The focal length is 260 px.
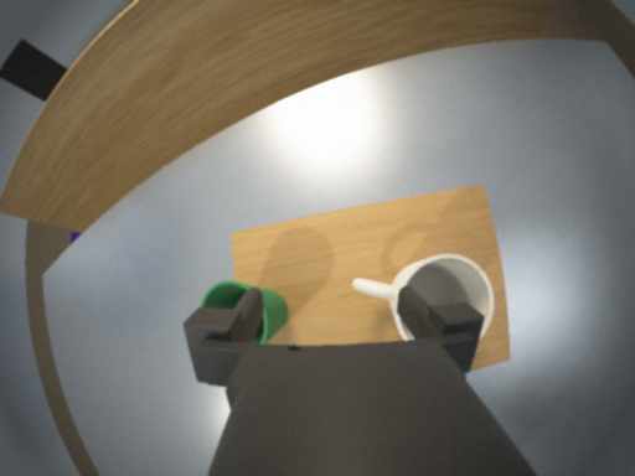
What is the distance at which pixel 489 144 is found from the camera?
0.264 m

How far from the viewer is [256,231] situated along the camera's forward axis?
31.9 centimetres

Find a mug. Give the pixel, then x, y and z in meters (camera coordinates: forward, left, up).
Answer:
(438, 286), at (0.255, -0.131, -0.053)

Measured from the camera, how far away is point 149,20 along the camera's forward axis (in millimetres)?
255

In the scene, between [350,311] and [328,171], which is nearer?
[350,311]

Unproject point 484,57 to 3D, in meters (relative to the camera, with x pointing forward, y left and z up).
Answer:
(0.279, -0.266, 0.288)

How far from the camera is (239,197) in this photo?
0.333m

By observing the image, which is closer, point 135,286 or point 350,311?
point 350,311

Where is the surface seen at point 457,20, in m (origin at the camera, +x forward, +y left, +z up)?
(0.408, -0.345, 0.538)

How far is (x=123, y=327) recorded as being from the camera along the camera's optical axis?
0.362 m

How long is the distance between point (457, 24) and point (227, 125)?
66.3 centimetres

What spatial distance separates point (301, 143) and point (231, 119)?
1.257ft

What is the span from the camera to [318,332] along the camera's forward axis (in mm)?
282

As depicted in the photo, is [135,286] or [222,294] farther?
[135,286]

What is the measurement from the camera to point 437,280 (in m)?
0.256

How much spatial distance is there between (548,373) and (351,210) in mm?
341

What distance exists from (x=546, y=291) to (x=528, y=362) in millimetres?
89

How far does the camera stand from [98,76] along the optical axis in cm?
29.6
